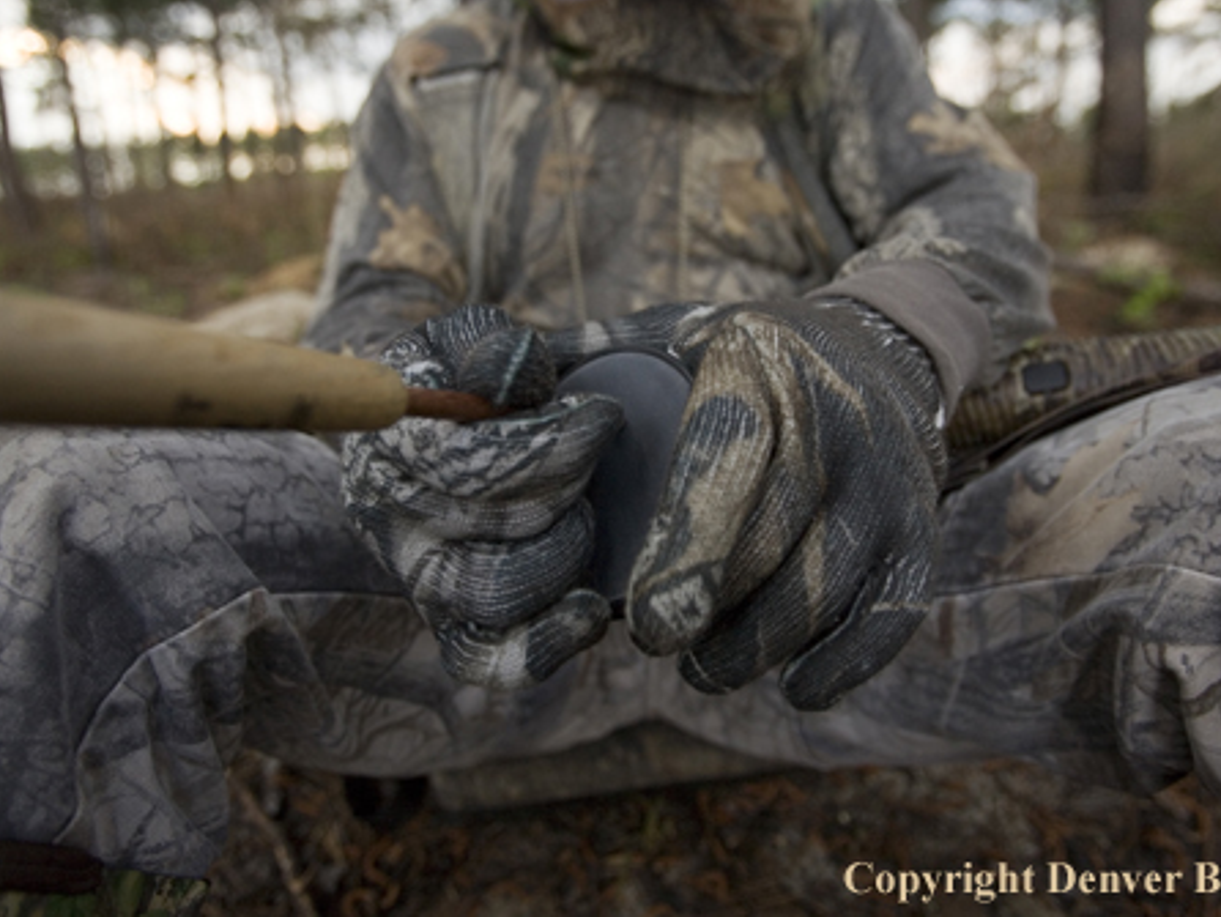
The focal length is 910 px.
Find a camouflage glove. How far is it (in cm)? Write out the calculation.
Position in the image: (787, 496)
Endpoints: (787, 305), (792, 699)
Span in pixels = sqrt((792 - 787)^2 + (699 - 305)^2) = 394 px
True span ≈ 15.0 cm
Distance from the camera = focal length * true span / span in pixels = 910 * 15.0 / 394 = 34.6 cm
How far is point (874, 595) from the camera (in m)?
0.35
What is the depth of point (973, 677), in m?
0.44
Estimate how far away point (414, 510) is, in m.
0.35
